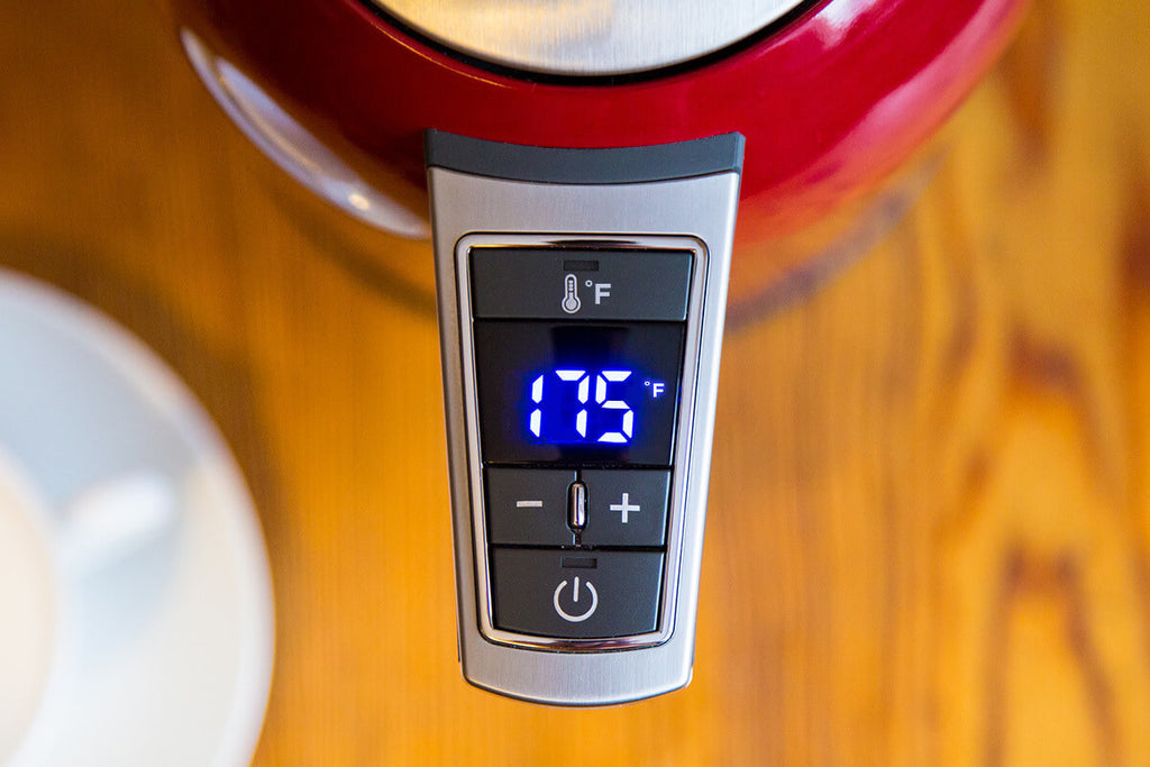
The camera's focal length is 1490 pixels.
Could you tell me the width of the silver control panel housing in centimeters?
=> 4.6 cm
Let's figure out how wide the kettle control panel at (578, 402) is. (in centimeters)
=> Best guess: 4.6 cm.
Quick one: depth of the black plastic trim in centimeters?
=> I'd say 24.9 cm.
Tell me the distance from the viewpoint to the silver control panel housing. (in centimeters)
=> Looks like 25.7 cm.
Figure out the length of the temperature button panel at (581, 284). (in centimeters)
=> I'd guess 3.7 cm.
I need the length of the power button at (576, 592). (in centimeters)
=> It's about 2.9 cm long.
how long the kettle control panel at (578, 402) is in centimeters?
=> I'd say 9.5 cm.
